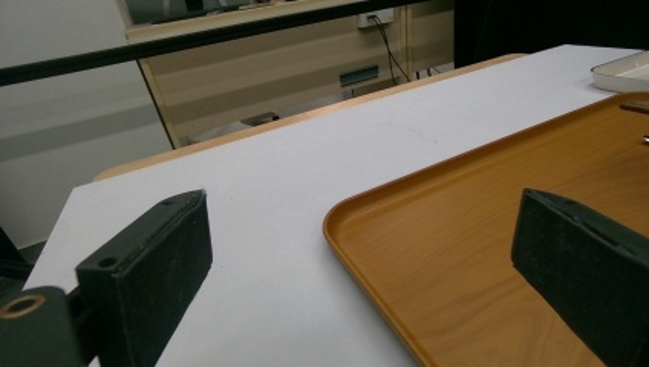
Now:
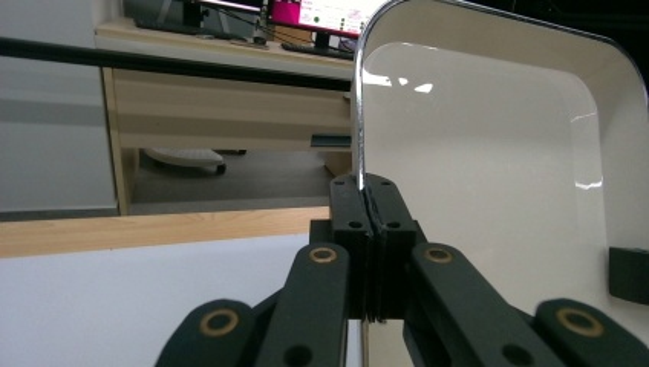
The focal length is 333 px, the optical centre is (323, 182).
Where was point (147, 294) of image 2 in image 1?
[294, 147]
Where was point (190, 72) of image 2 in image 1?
[221, 38]
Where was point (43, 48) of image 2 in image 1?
[100, 54]
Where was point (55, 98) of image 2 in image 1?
[114, 108]
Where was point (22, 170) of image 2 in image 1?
hidden
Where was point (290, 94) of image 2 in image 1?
[307, 40]
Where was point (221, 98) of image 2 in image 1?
[248, 65]
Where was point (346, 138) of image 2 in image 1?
[373, 69]
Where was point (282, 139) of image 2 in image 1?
[313, 88]
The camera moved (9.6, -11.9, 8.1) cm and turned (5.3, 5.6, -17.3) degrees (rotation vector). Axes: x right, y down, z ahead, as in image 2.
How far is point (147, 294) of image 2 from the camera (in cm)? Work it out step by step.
Match in image 1: (294, 147)
Lens distortion: small
Corrected for the turn = (294, 147) rotated by (-5.3, -5.6, 17.3) degrees = (269, 165)
Parallax in y = 165 - 294 = -129 px
Pixels from centre = 165 - 182 = -17 px
Depth = (focal length * move down - pixels from centre * move ahead) / parallax = (333 * (-11.9) - (-17) * 8.1) / (-129) = (-3962.7 - (-137.7)) / (-129) = -3825 / (-129) = 29.7 cm
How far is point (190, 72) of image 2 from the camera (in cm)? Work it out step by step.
Match in image 1: (221, 38)
Lens distortion: small
Corrected for the turn = (221, 38) rotated by (-5.3, -5.6, 17.3) degrees = (233, 41)
Parallax in x = 233 - 190 = 43 px
Pixels from centre = 233 - 323 = -90 px
Depth = (focal length * move right - pixels from centre * move ahead) / parallax = (333 * 9.6 - (-90) * 8.1) / 43 = (3196.8 - (-729)) / 43 = 3925.8 / 43 = 91.3 cm
